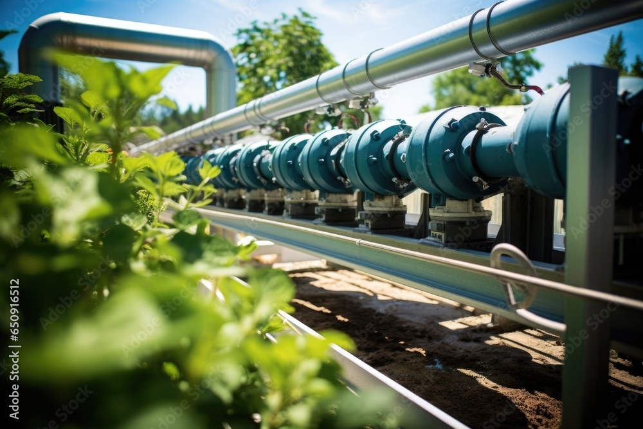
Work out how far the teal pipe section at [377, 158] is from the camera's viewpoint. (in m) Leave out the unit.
3.578

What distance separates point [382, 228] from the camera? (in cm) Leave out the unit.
376.3

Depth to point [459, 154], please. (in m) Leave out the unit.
3.102

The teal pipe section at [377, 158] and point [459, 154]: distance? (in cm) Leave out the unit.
60.7

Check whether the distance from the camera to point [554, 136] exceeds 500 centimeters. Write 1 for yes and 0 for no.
0

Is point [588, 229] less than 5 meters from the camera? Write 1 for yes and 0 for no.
1

